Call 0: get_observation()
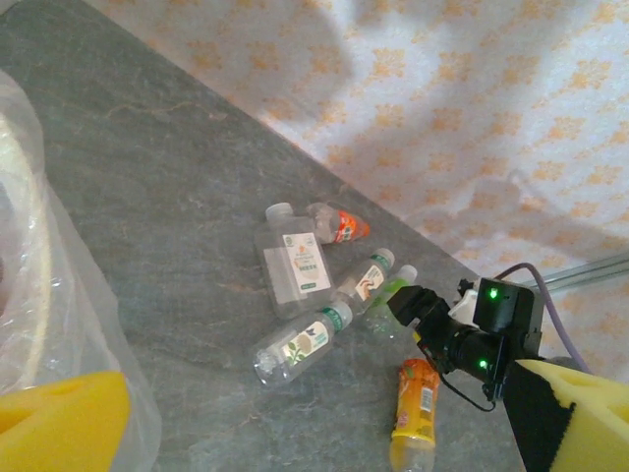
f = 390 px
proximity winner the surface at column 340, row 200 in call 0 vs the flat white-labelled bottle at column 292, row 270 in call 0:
The flat white-labelled bottle at column 292, row 270 in call 0.
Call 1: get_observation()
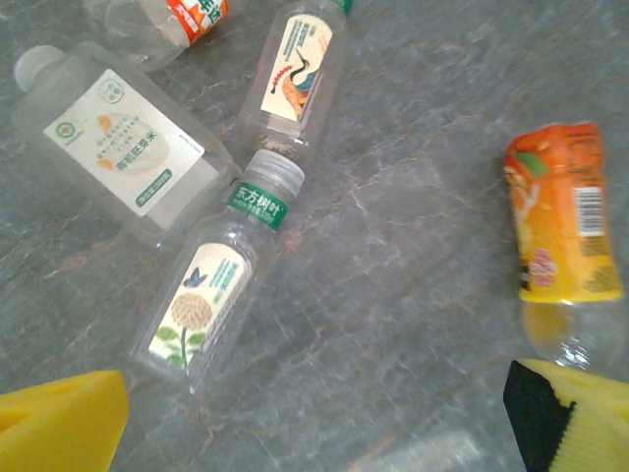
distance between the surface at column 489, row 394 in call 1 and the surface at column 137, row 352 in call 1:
10 inches.
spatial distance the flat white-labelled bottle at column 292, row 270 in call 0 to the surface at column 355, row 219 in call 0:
7 inches.
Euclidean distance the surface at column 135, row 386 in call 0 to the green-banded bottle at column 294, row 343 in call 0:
7 inches.
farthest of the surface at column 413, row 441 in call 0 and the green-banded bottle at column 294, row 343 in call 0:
The surface at column 413, row 441 in call 0.
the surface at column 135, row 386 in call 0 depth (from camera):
15 inches.
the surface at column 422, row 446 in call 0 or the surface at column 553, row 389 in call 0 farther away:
The surface at column 422, row 446 in call 0.
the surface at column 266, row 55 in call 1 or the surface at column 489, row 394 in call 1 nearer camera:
The surface at column 266, row 55 in call 1.
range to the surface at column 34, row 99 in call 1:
10 inches.
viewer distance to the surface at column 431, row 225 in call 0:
34 inches.
